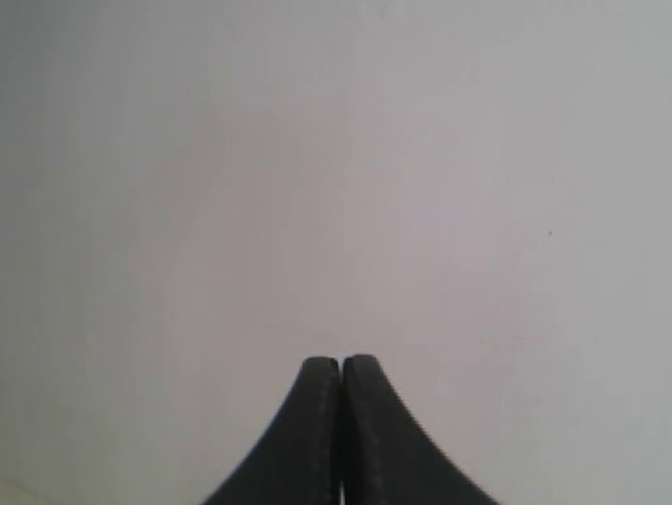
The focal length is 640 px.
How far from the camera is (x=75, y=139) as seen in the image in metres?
0.839

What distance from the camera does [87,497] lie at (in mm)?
909

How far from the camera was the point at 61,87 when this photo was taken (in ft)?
2.751

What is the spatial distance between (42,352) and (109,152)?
1.002 ft

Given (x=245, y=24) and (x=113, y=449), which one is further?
(x=113, y=449)

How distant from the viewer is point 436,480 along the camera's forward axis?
78mm

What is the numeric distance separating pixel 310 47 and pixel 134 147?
0.877ft

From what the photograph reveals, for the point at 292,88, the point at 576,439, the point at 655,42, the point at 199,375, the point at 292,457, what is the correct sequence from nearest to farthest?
1. the point at 292,457
2. the point at 655,42
3. the point at 576,439
4. the point at 292,88
5. the point at 199,375

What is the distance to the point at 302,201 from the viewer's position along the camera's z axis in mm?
723

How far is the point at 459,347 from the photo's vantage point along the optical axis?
2.198 feet

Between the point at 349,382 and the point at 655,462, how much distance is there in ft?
1.987

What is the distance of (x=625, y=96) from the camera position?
0.582 meters

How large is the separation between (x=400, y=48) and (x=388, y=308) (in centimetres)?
27.5

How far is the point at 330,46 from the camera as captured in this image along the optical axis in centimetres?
68.8

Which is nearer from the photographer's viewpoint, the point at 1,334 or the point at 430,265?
the point at 430,265

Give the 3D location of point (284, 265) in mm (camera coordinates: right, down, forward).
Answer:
(-59, 15, 740)

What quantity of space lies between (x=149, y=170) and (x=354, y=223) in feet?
0.923

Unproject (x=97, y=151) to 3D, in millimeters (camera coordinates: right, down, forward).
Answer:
(-309, -131, 827)

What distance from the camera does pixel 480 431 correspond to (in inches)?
26.44

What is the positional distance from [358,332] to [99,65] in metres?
0.474

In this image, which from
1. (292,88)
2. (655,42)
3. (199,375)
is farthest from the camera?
(199,375)

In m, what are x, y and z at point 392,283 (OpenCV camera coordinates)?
(0.061, 0.034, 0.692)

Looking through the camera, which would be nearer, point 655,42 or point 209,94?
point 655,42
